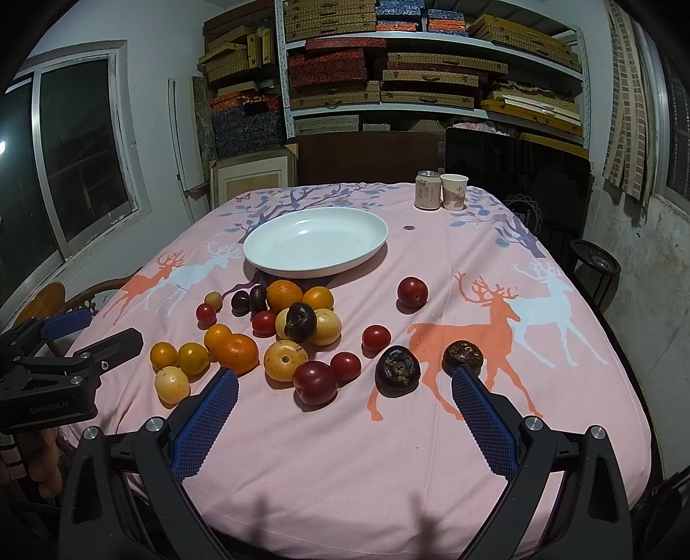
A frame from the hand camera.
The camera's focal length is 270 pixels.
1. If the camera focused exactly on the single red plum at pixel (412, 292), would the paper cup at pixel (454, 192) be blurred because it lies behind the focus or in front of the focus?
behind the focus
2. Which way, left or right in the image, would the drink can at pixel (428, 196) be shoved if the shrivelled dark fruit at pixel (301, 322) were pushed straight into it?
right
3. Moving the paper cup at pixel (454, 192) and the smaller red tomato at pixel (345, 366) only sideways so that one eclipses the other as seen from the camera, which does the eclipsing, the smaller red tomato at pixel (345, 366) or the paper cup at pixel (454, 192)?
the smaller red tomato
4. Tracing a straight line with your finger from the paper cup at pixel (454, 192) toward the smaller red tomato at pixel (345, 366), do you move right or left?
left
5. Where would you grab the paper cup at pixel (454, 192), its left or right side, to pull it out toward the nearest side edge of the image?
right
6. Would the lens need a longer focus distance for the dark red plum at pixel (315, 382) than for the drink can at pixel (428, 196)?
no
